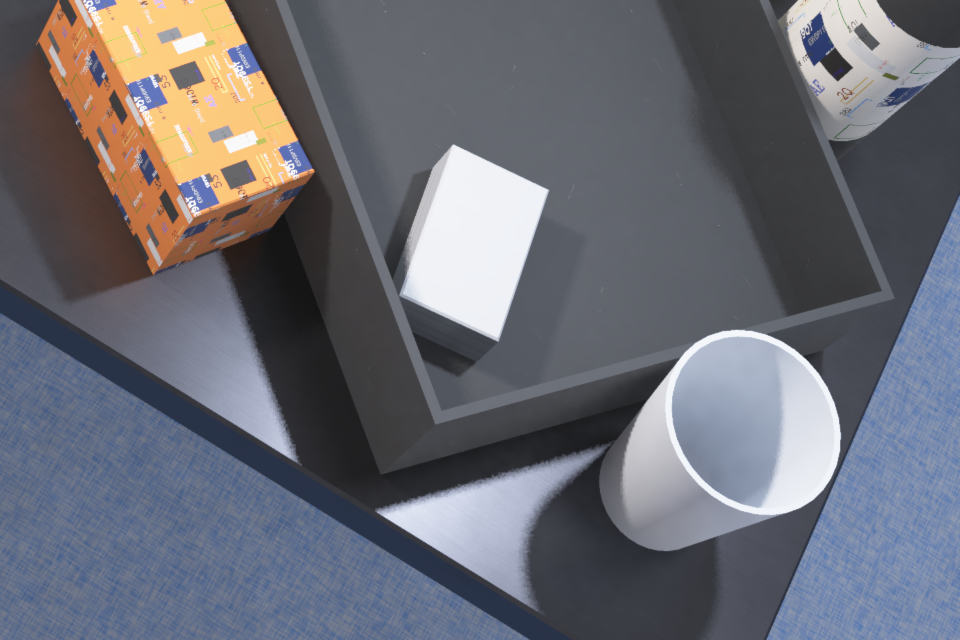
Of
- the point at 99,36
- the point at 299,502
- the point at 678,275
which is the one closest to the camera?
the point at 99,36

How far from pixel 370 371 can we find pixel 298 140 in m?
0.115

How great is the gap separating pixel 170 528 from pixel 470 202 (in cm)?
78.9

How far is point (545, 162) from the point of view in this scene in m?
1.377

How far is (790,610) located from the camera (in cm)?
221.1

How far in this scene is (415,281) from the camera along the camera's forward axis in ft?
4.233

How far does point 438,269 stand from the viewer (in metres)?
1.297

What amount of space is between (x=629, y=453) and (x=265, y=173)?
0.217 metres

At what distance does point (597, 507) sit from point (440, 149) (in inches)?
7.72

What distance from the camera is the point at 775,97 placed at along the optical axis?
137.9 centimetres

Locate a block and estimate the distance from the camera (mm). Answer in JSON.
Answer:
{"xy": [467, 252], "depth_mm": 1306}

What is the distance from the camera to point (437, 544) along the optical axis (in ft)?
4.210

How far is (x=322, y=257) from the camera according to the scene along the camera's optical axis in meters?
1.288

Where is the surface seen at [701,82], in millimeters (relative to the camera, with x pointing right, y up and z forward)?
(117, 125, 1431)

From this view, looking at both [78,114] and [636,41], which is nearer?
[78,114]

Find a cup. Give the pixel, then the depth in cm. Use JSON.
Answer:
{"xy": [729, 437], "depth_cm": 132.6}

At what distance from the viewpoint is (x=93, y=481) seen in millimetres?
2031

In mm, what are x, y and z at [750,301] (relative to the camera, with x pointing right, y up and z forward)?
(139, 10, 1393)

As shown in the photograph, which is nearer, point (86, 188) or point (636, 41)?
point (86, 188)
